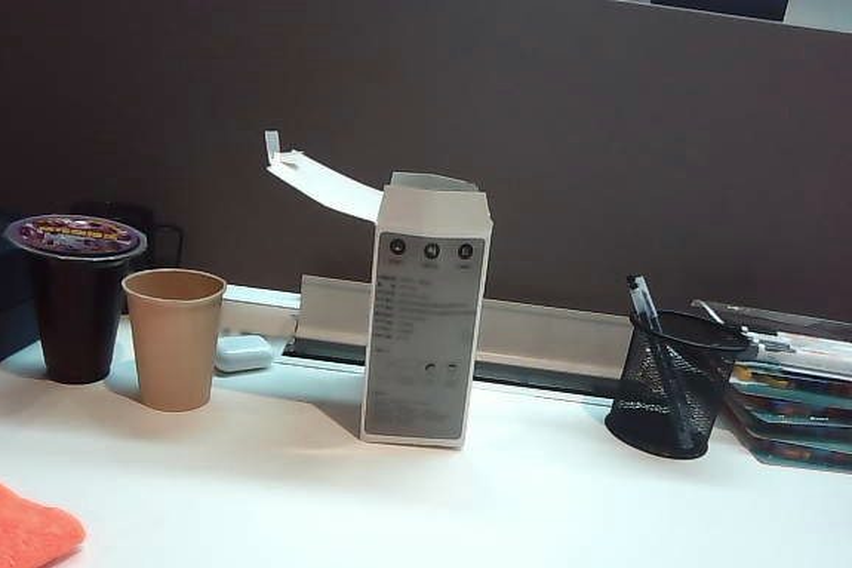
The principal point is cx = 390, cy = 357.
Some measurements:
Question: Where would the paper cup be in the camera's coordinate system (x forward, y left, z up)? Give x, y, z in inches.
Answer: (19.1, 6.2, 0.6)

